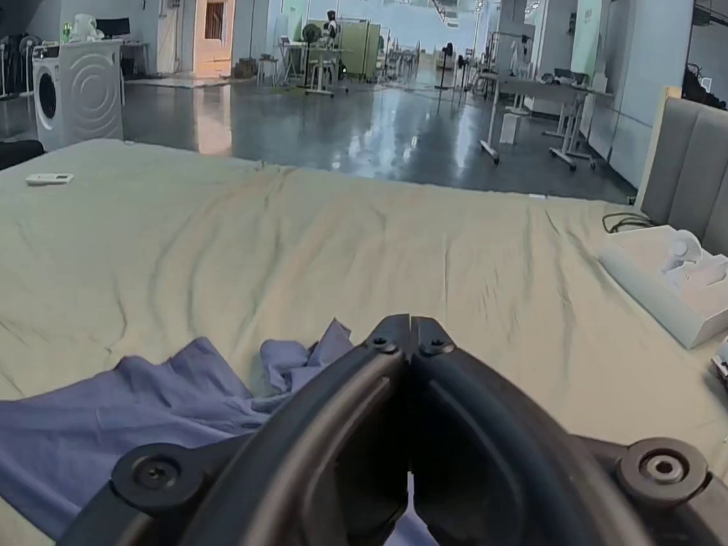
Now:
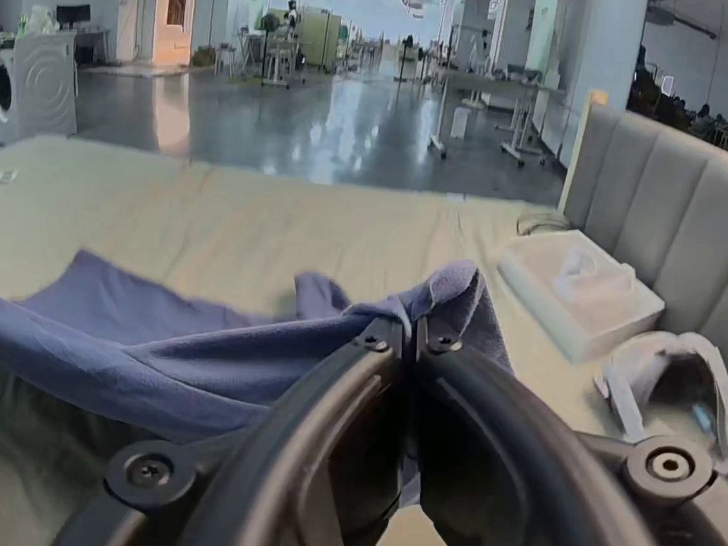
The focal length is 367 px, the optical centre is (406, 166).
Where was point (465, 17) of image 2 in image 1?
[502, 23]
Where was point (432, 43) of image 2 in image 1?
[468, 51]
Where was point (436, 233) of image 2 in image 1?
[532, 230]
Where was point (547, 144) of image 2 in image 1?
[596, 149]
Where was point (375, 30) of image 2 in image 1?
[411, 40]
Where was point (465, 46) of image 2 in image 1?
[505, 53]
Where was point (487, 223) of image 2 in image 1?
[575, 220]
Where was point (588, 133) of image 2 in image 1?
[665, 127]
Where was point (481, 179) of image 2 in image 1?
[535, 184]
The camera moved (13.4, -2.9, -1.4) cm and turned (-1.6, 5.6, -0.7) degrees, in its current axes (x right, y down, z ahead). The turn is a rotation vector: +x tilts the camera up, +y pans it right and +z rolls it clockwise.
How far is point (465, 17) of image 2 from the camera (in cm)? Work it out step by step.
Match in image 1: (502, 23)
Lens distortion: too large to triangulate
Estimated depth ≈ 669.4 cm
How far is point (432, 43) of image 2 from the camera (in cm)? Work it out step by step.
Match in image 1: (468, 51)
Lens distortion: small
Corrected for the turn = (468, 51) rotated by (1.6, -5.6, 0.7) degrees = (433, 42)
Shift in x = 433 − 432 = 1 px, too small to triangulate
Estimated depth ≈ 692.3 cm
